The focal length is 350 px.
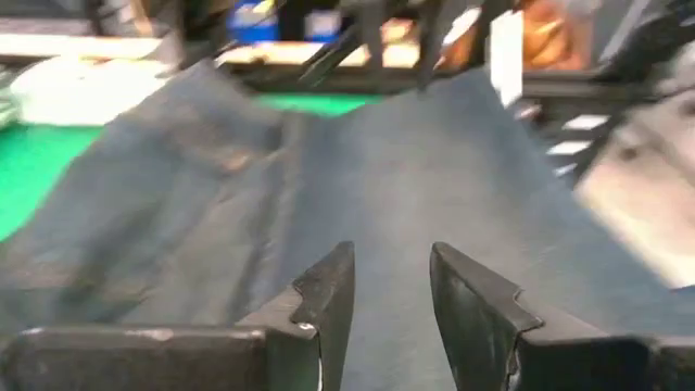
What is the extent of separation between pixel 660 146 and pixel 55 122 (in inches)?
103.18

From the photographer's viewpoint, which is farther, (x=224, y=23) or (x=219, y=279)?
(x=224, y=23)

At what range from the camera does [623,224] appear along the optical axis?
1503 millimetres

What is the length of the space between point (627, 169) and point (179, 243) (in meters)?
2.19

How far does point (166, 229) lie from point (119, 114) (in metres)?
0.11

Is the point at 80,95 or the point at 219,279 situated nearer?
the point at 219,279

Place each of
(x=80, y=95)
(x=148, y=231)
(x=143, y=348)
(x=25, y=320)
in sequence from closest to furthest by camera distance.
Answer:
(x=143, y=348) < (x=25, y=320) < (x=148, y=231) < (x=80, y=95)

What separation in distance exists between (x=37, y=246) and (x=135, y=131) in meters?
0.11

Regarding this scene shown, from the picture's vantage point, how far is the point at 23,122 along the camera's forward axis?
38.5 cm

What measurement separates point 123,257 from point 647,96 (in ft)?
2.11

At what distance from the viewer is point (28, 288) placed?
0.19 meters

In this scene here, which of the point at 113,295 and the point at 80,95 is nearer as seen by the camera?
the point at 113,295

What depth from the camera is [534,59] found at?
100.7 cm

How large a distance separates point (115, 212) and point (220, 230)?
2.75 inches

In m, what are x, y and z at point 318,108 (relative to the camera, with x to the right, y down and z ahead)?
(-0.041, -0.117, 0.450)

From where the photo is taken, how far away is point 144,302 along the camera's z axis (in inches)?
8.58

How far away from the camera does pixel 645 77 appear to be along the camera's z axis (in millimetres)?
471

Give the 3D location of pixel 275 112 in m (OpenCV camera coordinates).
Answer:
(-0.076, -0.088, 0.353)

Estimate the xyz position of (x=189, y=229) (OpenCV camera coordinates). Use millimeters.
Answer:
(-120, 23, 262)

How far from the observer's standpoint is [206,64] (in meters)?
0.34

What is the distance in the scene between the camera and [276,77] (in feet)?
1.49

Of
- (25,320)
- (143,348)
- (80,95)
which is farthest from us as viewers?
(80,95)

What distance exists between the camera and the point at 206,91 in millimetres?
319
